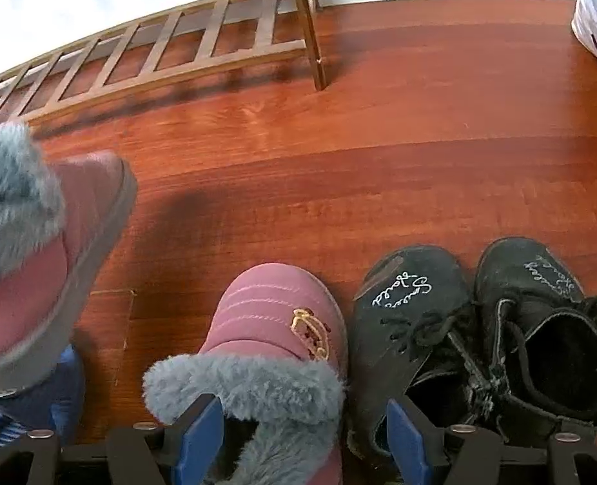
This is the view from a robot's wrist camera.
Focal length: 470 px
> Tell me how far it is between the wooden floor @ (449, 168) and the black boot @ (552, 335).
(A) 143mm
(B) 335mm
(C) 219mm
C
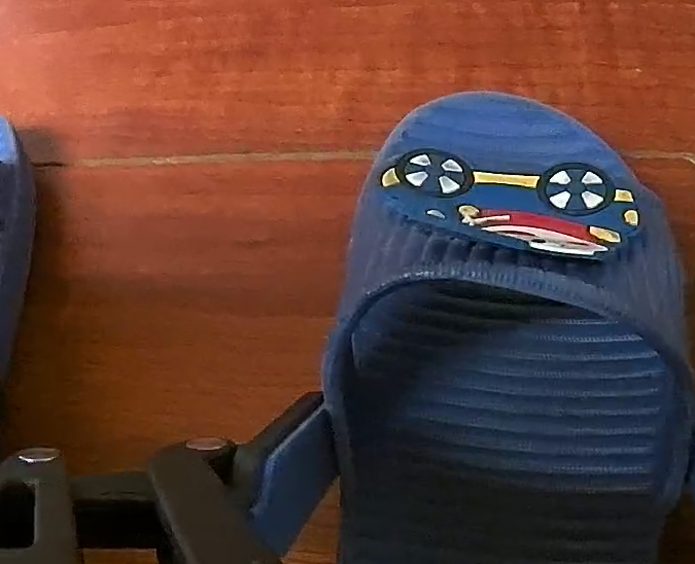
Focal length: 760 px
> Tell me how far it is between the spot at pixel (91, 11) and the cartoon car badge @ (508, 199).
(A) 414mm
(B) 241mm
B
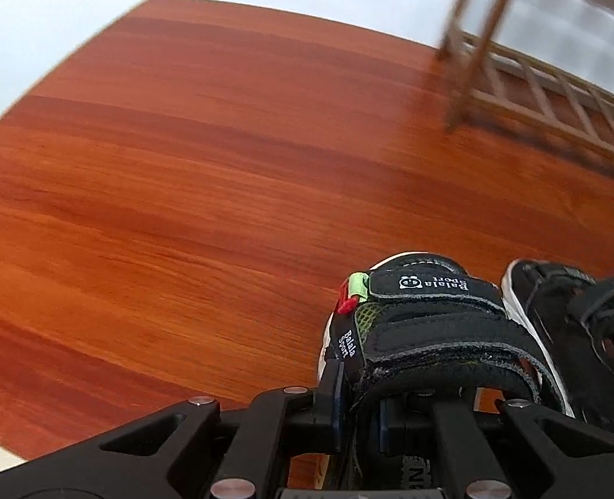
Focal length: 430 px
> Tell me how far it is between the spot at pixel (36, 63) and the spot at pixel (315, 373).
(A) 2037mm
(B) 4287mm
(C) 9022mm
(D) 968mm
D
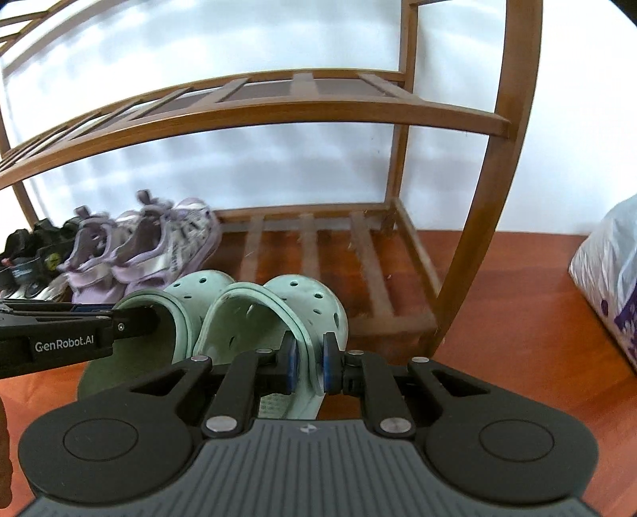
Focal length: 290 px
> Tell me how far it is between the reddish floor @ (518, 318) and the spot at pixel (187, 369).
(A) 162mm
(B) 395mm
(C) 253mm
B
